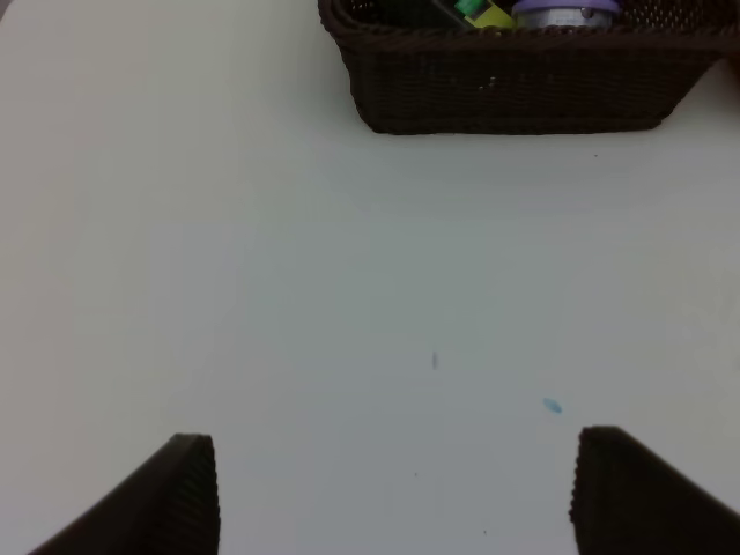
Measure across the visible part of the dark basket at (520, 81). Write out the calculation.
Real size ~ 25.1 cm
Opposite edges: (346, 67), (710, 67)
Size in pixels = 710 - 346 = 364 px
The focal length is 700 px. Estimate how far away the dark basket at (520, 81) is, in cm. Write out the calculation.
Depth = focal length * real size / size in pixels = 700 * 25.1 / 364 = 48.3 cm
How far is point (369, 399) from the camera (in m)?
0.408
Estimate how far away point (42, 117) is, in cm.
53.7
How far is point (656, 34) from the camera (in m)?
0.461
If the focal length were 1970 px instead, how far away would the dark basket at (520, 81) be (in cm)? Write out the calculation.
Depth = focal length * real size / size in pixels = 1970 * 25.1 / 364 = 135.8 cm
